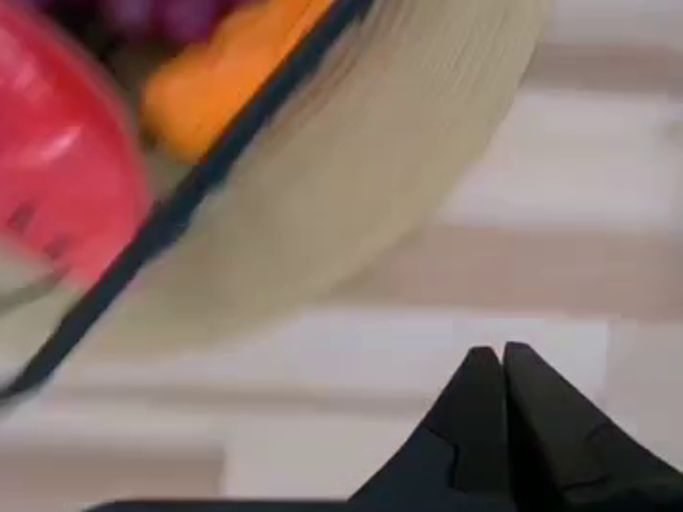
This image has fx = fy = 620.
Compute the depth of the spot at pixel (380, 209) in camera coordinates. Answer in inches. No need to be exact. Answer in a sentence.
The spot at pixel (380, 209) has a depth from the camera of 10 in.
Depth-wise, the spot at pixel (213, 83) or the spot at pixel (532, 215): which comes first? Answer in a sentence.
Between the spot at pixel (213, 83) and the spot at pixel (532, 215), the one more in the foreground is the spot at pixel (213, 83).
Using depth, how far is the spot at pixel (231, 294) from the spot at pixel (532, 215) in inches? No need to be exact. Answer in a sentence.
distance from the spot at pixel (231, 294) to the spot at pixel (532, 215) is roughly 5 in
